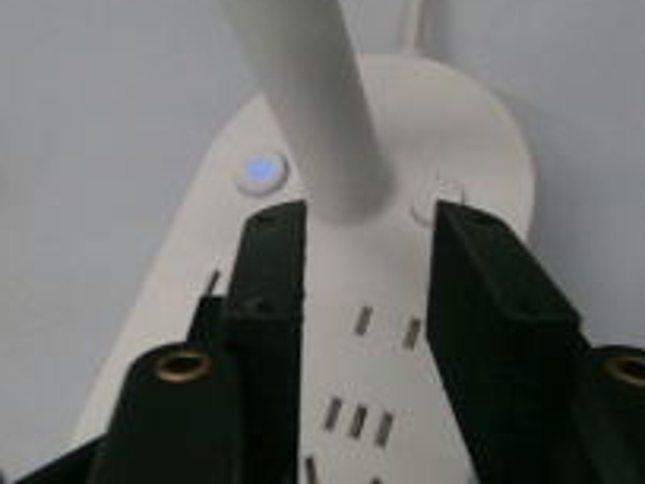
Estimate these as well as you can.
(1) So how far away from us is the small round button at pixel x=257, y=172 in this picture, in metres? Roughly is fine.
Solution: 0.20 m
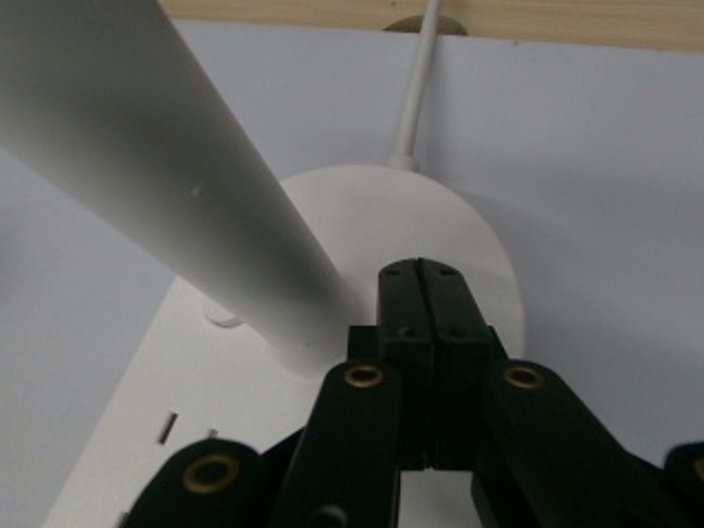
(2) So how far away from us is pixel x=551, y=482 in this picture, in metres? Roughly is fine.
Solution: 0.05 m
